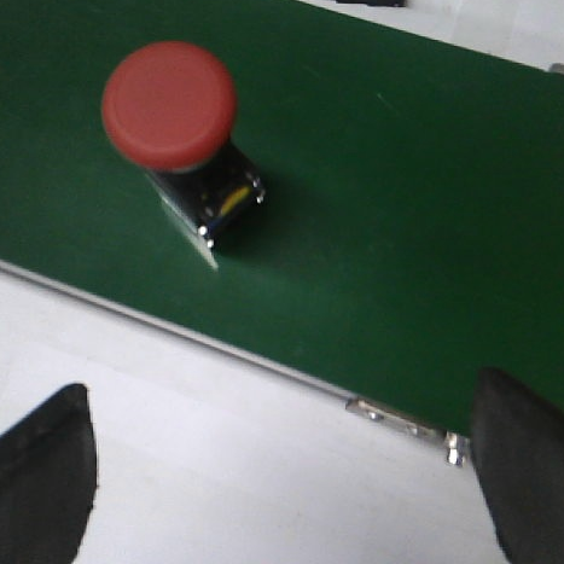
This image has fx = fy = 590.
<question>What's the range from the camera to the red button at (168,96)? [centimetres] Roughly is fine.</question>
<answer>The red button at (168,96) lies at roughly 16 centimetres from the camera.</answer>
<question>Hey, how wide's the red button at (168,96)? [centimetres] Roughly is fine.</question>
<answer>The red button at (168,96) measures 4 centimetres across.</answer>
